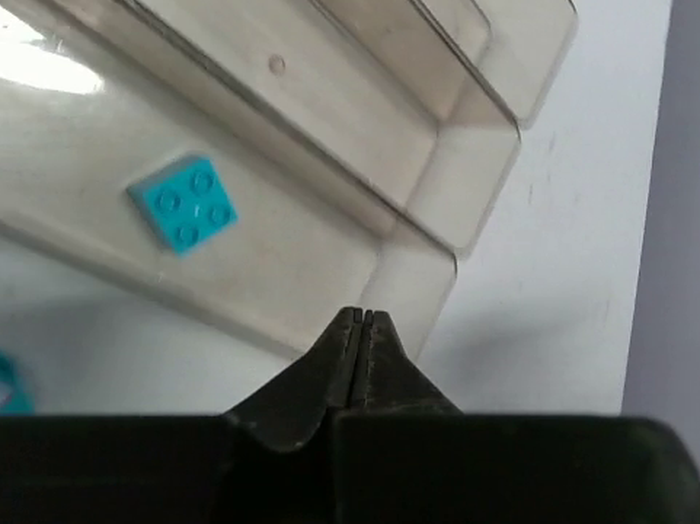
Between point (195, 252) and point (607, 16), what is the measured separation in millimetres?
367

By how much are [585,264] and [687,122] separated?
0.668 ft

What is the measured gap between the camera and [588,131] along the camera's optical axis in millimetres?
441

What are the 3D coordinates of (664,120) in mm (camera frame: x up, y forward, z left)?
(144, 557, -319)

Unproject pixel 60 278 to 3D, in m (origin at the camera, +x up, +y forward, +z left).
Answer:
(-0.007, 0.237, 0.117)

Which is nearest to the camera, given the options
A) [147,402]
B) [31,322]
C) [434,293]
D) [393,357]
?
[393,357]

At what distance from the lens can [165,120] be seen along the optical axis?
0.250 meters

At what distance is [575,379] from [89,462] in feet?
1.714

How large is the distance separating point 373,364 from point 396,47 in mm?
252

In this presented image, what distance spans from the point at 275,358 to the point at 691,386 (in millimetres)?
475

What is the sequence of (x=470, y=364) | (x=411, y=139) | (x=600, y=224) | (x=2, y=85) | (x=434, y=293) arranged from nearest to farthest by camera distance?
1. (x=2, y=85)
2. (x=434, y=293)
3. (x=411, y=139)
4. (x=470, y=364)
5. (x=600, y=224)

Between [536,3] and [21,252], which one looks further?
[536,3]

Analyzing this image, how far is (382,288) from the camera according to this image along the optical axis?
32.2 centimetres

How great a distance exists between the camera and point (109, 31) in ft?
0.756

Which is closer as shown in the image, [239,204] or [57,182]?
[57,182]

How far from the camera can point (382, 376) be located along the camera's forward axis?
96 millimetres

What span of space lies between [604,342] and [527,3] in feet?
1.054

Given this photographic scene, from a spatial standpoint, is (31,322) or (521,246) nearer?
(31,322)

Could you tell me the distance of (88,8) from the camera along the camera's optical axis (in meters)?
0.224

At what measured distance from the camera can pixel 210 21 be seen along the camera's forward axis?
25.2cm

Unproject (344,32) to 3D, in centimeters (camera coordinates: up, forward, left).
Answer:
(11.8, 29.3, 0.3)

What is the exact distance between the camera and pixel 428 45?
32.7 cm

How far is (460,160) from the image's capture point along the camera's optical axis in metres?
0.323
